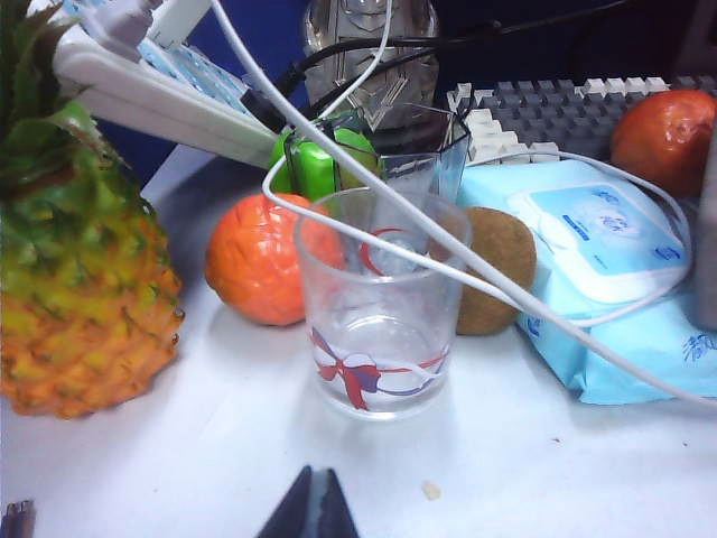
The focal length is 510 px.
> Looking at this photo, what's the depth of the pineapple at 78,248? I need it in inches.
The z-distance from the camera to the pineapple at 78,248 is 8.1 inches.
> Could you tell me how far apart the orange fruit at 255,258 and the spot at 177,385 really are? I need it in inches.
Going straight from the orange fruit at 255,258 to the spot at 177,385 covers 3.1 inches.
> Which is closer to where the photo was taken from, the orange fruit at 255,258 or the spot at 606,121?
Of the orange fruit at 255,258 and the spot at 606,121, the shallower in depth is the orange fruit at 255,258.
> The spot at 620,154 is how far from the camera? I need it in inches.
In camera coordinates, the spot at 620,154 has a depth of 14.6 inches.
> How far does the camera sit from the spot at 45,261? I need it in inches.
From the lens, the spot at 45,261 is about 7.8 inches away.
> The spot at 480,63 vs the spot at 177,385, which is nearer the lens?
Comparing how far the spot at 480,63 and the spot at 177,385 are from the camera, the nearer is the spot at 177,385.
